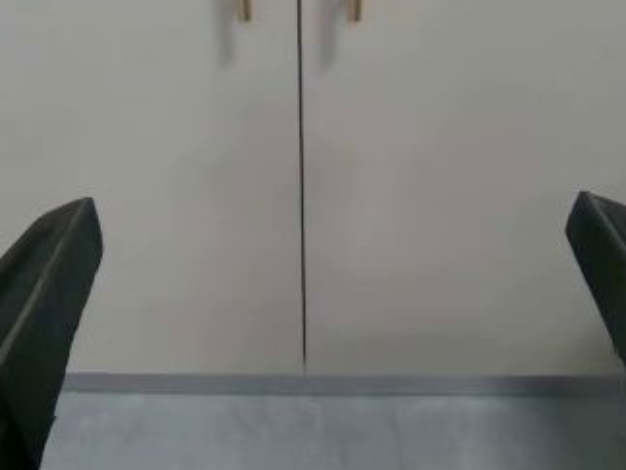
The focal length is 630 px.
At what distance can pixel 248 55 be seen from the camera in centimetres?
51.4

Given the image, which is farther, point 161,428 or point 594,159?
point 161,428

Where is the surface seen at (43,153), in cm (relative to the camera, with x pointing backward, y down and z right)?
(-57.0, -7.4, -25.0)

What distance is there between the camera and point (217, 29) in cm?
50.1

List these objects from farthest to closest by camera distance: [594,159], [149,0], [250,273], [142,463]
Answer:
[142,463] > [250,273] > [594,159] > [149,0]

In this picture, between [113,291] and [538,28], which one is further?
[113,291]

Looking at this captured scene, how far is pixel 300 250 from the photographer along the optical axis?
0.647 meters

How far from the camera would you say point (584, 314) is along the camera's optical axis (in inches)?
27.78

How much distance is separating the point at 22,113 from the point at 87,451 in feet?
1.540

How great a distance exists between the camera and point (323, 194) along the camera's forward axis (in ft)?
1.978

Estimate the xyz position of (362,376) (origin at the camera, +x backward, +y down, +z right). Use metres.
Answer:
(-0.816, 0.184, 0.062)

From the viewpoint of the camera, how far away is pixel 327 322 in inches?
28.14

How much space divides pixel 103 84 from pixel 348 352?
412 mm

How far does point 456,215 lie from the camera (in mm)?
621

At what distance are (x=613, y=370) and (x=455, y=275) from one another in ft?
0.866

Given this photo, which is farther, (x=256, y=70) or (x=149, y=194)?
(x=149, y=194)

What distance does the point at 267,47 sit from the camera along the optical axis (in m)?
0.511

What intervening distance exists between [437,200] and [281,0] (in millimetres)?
239

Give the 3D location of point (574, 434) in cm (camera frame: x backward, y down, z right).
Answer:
(-82.9, 26.3, 34.3)

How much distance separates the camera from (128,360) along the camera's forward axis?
751 millimetres

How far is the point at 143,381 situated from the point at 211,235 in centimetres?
32.5

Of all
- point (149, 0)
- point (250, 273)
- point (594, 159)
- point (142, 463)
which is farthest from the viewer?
point (142, 463)

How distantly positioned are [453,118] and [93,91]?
0.311m
